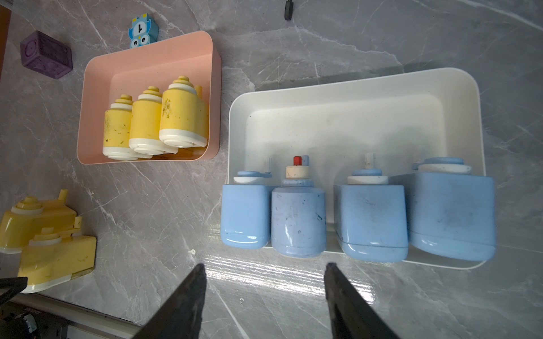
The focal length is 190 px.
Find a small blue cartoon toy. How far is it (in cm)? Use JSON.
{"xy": [144, 31], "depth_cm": 35.4}
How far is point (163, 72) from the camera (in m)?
0.35
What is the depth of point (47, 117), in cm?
43.8
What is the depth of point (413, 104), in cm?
23.6
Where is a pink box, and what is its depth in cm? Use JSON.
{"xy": [123, 72], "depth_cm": 37.9}
